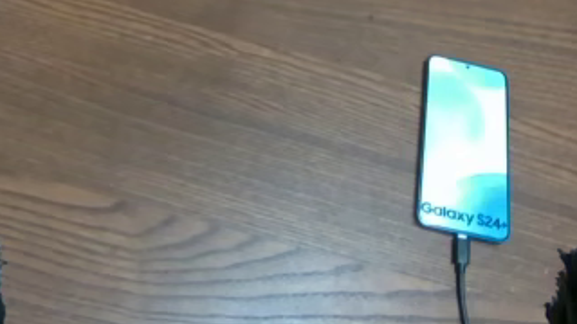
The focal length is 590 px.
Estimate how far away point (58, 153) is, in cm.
43.1
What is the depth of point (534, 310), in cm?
43.7
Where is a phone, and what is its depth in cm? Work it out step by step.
Position in the image: (466, 177)
Opposite edges: (420, 147), (506, 151)
Size in the image = sqrt((506 - 420)^2 + (151 - 147)^2) = 86 px
Real size ≈ 7.5 cm
Depth = focal length * real size / size in the image = 590 * 7.5 / 86 = 51.5 cm
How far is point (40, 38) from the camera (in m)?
0.472
